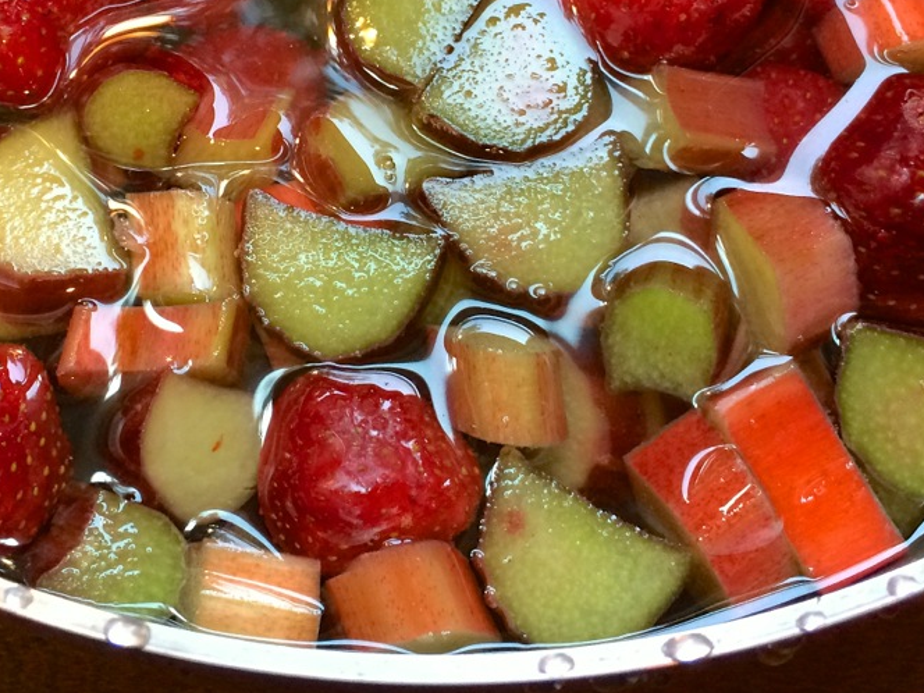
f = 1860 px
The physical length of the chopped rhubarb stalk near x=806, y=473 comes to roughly 3 cm.
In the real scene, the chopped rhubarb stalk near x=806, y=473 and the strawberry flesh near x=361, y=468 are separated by 6 cm, point to point.
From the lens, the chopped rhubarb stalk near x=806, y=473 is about 24 cm away.
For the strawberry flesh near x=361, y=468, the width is 3 cm.
